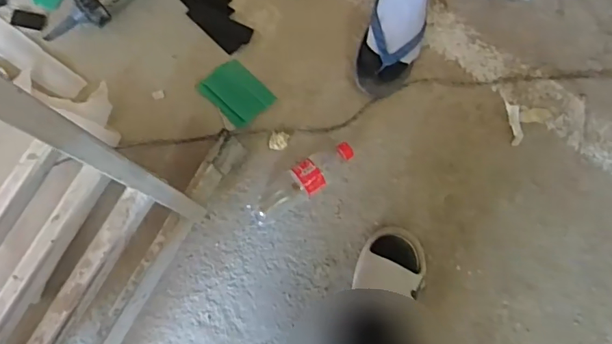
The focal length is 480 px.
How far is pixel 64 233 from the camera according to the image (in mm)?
576

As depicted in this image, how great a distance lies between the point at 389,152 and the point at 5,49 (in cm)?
64.9

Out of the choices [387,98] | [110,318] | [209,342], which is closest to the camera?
[110,318]

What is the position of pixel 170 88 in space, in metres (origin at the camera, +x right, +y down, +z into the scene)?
(-0.225, -0.138, 0.803)

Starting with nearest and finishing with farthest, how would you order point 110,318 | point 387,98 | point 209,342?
point 110,318 < point 209,342 < point 387,98

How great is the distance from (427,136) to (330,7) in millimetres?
287

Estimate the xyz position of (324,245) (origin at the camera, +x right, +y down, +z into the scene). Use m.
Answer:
(0.031, 0.123, 0.809)

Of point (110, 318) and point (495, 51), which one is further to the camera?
point (495, 51)

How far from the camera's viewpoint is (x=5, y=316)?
550 millimetres

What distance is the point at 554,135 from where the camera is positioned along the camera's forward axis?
0.88 metres

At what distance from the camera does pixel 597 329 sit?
0.83 meters

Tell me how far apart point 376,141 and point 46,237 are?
528 millimetres

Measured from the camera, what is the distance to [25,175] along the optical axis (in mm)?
593

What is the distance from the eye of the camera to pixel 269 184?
815 millimetres

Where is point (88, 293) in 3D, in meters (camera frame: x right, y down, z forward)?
(-0.252, 0.141, 0.556)

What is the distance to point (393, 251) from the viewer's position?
0.79 metres

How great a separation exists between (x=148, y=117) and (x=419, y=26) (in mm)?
477

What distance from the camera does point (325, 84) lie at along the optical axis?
0.85m

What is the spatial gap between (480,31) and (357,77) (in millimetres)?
266

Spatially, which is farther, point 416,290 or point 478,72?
point 478,72

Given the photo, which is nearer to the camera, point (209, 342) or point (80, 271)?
point (80, 271)

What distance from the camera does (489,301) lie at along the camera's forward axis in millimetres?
826

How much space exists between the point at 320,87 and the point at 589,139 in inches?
19.74
